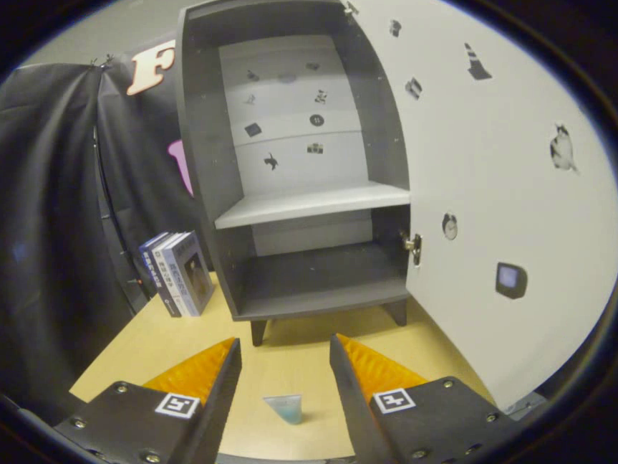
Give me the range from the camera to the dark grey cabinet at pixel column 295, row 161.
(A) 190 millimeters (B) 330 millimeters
(A)

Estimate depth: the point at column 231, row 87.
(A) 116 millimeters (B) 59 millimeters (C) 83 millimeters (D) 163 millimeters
(D)

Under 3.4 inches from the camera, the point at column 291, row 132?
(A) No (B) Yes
(A)

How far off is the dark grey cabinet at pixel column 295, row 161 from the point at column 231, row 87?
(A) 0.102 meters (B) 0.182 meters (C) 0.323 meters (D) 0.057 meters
(A)

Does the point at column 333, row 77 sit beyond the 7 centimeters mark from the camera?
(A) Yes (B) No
(A)

